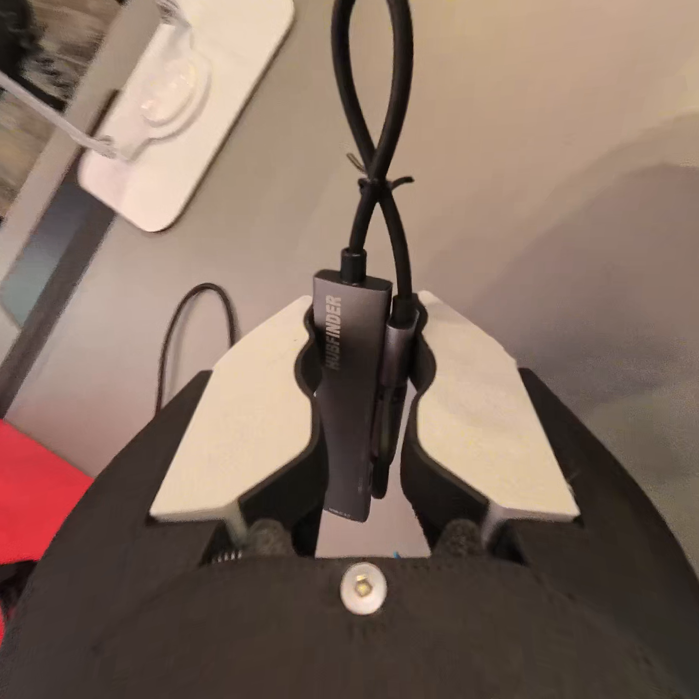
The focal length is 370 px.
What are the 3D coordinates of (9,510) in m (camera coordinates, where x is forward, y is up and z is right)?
(0.218, -0.086, -0.184)

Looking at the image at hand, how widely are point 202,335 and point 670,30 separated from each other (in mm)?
327

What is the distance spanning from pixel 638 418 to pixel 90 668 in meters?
0.194

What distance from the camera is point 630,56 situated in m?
0.178

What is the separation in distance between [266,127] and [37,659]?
31.6cm

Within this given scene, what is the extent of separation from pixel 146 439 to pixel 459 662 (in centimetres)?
6.5

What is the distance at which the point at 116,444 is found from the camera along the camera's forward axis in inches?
11.65

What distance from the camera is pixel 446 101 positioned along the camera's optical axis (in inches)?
8.67

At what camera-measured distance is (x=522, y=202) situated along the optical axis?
0.192 metres

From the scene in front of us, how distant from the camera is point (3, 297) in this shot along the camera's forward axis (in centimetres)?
40.3

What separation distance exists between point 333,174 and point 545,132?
13.1 centimetres

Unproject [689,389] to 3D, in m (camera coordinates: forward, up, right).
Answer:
(0.153, -0.016, 0.146)

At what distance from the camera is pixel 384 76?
24.3 centimetres

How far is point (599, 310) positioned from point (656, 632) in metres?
0.156

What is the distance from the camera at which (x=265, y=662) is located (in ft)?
0.148

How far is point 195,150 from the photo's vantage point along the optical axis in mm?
307

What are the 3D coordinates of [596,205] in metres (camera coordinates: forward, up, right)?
(0.177, 0.073, 0.125)

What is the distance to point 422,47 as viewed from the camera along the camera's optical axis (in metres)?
0.233
